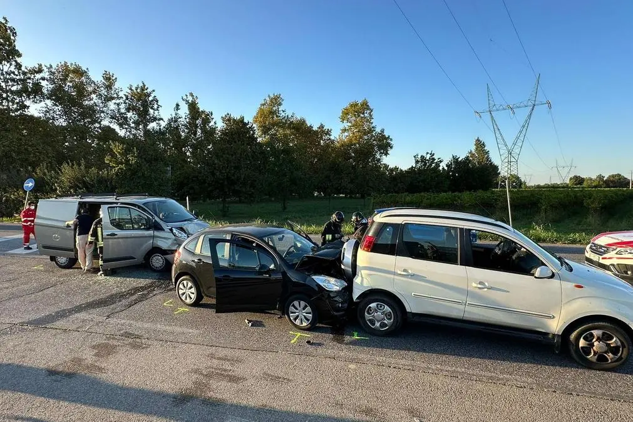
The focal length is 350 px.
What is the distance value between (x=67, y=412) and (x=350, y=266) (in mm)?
3515

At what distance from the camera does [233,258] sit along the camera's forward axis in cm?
532

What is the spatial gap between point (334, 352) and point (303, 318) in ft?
2.49

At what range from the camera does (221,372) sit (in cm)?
394

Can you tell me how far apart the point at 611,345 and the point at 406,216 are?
2657 millimetres

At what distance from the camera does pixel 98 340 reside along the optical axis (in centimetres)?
481

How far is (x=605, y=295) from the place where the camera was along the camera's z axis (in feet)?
12.7

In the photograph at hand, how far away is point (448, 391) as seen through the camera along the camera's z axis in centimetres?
357

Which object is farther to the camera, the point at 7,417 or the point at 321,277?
the point at 321,277

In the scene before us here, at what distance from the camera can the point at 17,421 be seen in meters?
3.10

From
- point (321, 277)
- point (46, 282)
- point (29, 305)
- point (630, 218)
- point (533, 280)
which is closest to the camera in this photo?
point (533, 280)

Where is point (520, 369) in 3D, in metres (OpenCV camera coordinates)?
(2.33, 1.81, 3.97)

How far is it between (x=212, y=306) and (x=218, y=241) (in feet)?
4.70

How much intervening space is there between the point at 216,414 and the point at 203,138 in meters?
43.7

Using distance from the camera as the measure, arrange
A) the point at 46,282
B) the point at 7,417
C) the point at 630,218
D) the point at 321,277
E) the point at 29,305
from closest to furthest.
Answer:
the point at 7,417, the point at 321,277, the point at 29,305, the point at 46,282, the point at 630,218

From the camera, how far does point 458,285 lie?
4.36m

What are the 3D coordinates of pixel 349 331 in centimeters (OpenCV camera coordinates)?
(48, 173, 500)

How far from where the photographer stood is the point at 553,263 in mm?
4191

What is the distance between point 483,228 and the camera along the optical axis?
4445 mm

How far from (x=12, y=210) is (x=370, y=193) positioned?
29.1 metres

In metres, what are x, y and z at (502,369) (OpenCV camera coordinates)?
(2.13, 1.81, 3.98)

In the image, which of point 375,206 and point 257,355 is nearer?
point 257,355

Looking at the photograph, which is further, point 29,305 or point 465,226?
point 29,305
